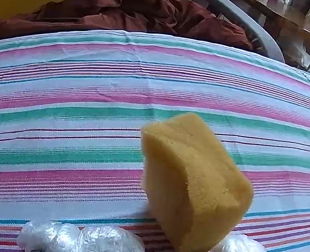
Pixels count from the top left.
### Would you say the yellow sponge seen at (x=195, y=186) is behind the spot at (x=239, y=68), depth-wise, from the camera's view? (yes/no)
no

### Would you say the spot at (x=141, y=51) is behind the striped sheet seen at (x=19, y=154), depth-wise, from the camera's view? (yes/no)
yes

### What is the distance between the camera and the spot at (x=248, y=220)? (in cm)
18.0 cm

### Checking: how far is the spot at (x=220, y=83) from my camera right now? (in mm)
310 mm

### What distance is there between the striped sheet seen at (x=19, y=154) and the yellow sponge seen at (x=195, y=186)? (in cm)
14.9 cm

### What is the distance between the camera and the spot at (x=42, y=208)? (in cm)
14.8 cm

